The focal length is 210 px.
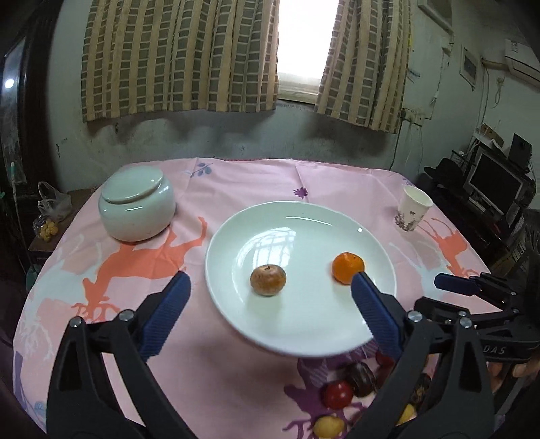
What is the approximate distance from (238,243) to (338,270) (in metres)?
0.142

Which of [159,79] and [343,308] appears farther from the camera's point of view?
[159,79]

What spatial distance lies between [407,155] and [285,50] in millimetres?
932

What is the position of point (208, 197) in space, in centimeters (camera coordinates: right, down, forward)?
(-11.5, -3.1, 37.6)

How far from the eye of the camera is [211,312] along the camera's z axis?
0.689 feet

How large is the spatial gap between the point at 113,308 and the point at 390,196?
599 mm

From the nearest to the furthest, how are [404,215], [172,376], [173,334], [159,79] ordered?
[172,376]
[173,334]
[404,215]
[159,79]

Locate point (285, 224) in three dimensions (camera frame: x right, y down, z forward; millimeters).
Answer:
(24, 16, 336)

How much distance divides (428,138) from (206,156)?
4.416 feet

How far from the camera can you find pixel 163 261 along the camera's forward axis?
25.2 centimetres

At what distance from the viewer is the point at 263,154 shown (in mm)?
969

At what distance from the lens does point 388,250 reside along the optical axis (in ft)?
1.061

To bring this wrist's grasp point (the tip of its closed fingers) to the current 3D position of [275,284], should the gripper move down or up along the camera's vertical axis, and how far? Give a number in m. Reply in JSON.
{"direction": "down", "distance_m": 0.044}

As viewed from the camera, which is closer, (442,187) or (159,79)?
(159,79)

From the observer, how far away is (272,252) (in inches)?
11.56

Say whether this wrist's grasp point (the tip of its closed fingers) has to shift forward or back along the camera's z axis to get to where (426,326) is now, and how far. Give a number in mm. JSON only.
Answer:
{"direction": "back", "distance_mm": 75}

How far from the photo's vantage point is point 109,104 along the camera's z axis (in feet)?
1.858

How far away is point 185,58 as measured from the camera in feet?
1.795

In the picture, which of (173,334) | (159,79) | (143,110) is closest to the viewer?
(173,334)

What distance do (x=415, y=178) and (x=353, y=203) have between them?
111.4 cm

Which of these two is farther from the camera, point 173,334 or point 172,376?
point 173,334

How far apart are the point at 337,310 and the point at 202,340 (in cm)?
16.1

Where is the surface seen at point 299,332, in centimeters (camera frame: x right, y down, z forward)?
(3.3, 13.0, 20.0)

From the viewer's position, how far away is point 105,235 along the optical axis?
0.873 feet

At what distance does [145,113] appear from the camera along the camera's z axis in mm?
736

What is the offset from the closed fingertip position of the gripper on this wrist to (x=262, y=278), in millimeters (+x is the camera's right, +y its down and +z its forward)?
(-9, 36, 91)

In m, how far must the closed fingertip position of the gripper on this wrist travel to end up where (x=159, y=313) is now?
0.075
